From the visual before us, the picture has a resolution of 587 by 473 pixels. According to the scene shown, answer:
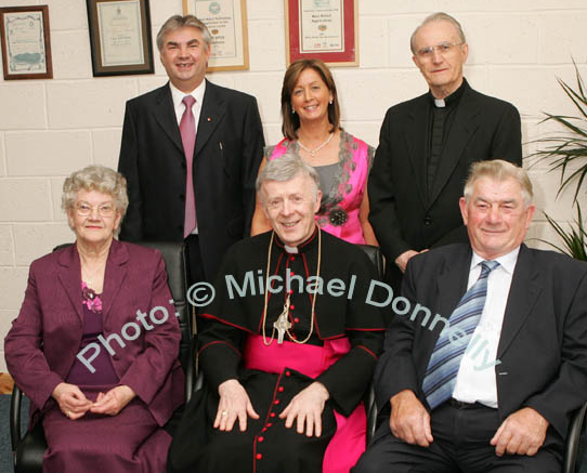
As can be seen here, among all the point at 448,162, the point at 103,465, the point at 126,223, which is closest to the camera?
the point at 103,465

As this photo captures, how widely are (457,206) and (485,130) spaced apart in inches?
11.6

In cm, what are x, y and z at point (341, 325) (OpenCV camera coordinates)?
(16, 29, 208)

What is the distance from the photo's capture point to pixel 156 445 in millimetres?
2035

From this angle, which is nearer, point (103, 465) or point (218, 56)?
point (103, 465)

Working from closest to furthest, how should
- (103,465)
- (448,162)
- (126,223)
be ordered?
(103,465), (448,162), (126,223)

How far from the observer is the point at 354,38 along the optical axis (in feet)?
9.80

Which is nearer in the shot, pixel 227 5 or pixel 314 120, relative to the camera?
pixel 314 120

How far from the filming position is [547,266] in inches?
74.8

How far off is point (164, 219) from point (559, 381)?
5.56ft

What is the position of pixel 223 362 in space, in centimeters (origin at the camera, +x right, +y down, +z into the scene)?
(-23, 41, 206)

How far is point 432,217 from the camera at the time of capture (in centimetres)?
235

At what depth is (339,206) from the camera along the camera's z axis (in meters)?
2.51

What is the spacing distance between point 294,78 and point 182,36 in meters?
0.51

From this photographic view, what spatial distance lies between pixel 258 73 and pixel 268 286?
1369 mm

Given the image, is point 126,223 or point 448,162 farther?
point 126,223

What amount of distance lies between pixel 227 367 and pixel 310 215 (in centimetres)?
57

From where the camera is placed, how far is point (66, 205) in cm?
230

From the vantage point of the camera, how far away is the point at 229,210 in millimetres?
2718

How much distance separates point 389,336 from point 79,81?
85.5 inches

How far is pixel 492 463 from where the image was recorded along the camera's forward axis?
1762mm

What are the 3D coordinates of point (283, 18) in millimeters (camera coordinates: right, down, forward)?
(-50, -1054, 3042)

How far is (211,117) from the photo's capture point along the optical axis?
2.67m
